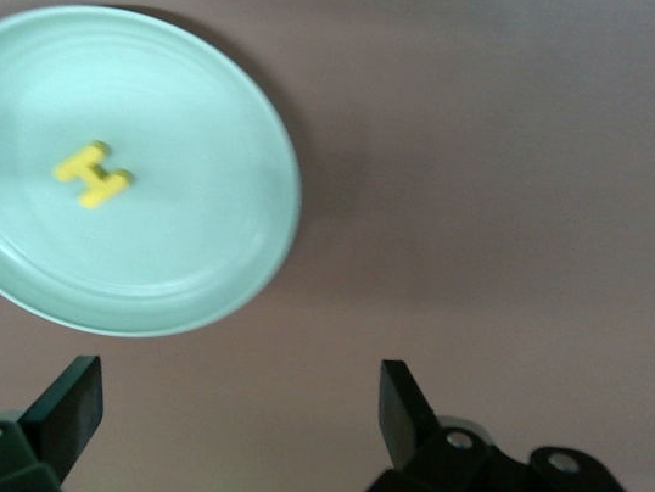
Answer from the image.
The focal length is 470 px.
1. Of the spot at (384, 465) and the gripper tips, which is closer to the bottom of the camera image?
the spot at (384, 465)
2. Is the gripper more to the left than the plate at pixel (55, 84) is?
nope
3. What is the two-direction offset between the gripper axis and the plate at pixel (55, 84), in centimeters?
left 10.3 centimeters, then up 11.8 centimeters
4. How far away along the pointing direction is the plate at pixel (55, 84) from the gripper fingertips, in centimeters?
9.1 centimeters
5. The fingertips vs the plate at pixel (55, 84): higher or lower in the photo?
lower
